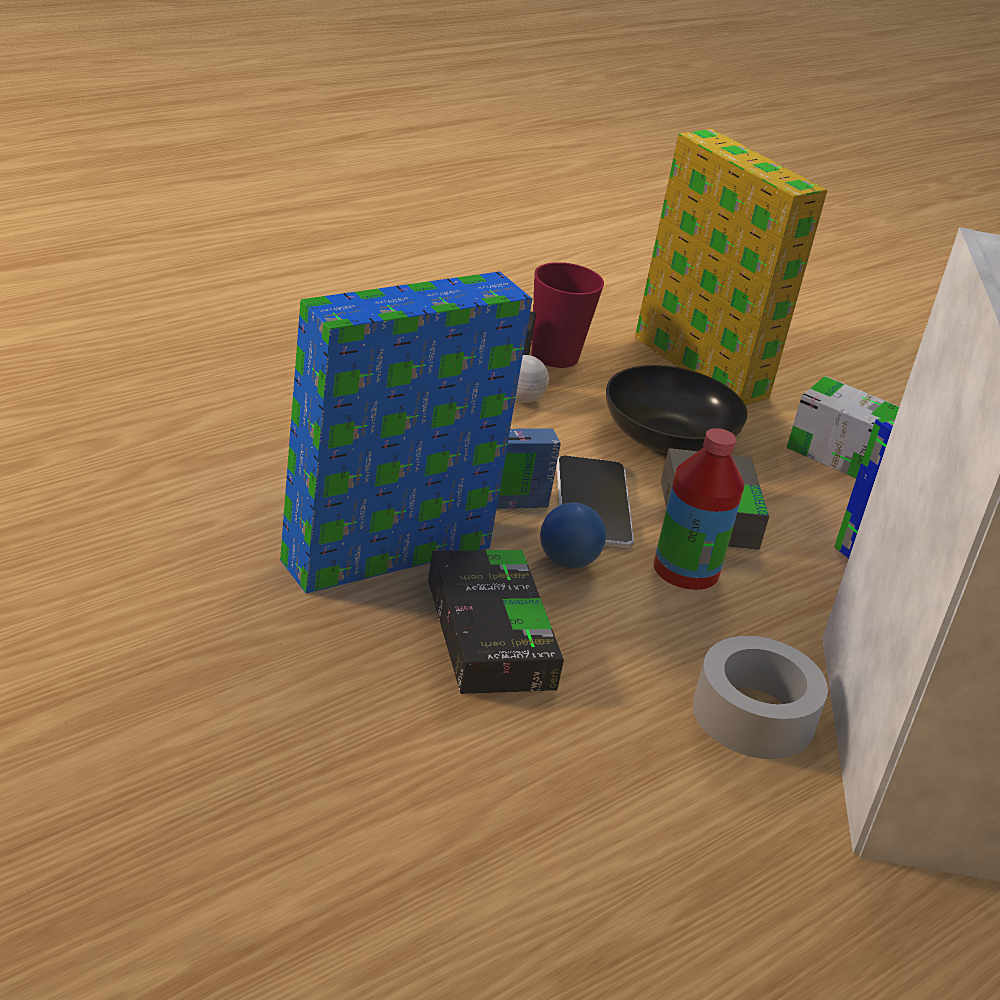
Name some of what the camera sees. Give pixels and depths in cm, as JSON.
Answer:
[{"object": "box", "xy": [399, 425], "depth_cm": 140.4}]

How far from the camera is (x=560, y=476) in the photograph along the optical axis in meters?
1.68

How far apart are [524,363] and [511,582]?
0.41 meters

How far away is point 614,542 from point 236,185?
3.130ft

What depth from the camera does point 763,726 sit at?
1336 mm

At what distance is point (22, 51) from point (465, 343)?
4.997 ft

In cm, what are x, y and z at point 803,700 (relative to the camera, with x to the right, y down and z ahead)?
(26.9, 17.8, 135.6)

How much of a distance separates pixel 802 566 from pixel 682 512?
18.3 cm

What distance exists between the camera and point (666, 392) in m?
1.85

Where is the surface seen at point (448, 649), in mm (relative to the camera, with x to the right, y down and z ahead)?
(-48, 139, 1415)

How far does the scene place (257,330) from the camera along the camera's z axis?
187.5 cm

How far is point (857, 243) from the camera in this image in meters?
2.38

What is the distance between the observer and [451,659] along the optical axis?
1404 mm

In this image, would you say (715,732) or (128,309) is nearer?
(715,732)

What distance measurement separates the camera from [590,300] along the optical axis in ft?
6.08

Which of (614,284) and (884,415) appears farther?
(614,284)

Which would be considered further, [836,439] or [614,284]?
[614,284]

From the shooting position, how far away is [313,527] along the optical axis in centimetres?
141.6
